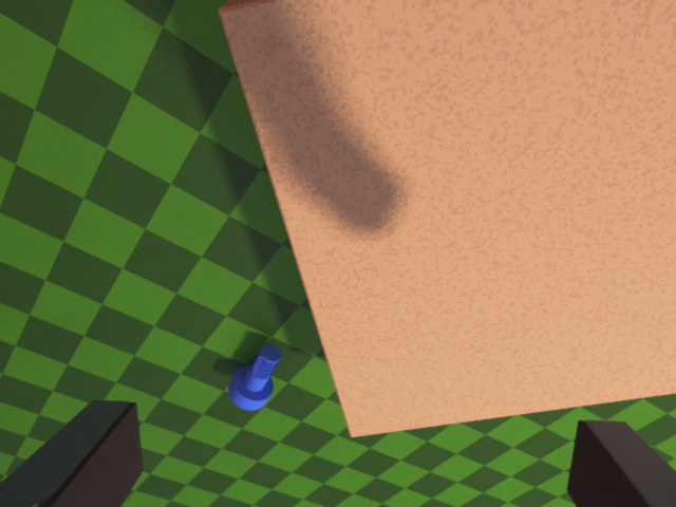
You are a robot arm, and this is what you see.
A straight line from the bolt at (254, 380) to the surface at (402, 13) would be 19 centimeters long.
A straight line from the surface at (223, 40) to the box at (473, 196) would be 10 centimeters long.
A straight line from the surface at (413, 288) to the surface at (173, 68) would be 12 centimeters long.
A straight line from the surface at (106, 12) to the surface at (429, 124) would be 12 centimeters long.
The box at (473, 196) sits 15 centimeters from the camera.
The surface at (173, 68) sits 17 centimeters from the camera.
